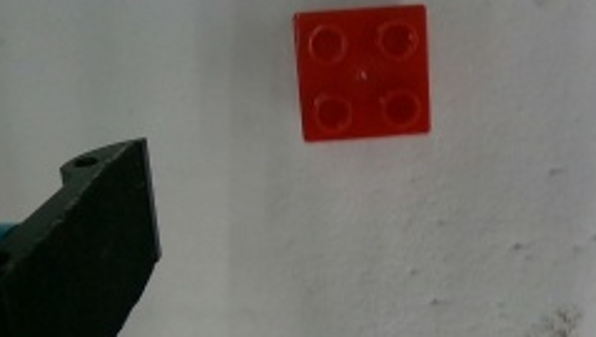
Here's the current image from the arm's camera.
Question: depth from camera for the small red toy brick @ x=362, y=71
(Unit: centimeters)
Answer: 14.6 centimeters

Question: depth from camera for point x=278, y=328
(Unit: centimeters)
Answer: 19.0 centimeters

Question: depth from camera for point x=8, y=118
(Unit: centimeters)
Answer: 17.4 centimeters

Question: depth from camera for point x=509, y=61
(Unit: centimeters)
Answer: 16.6 centimeters

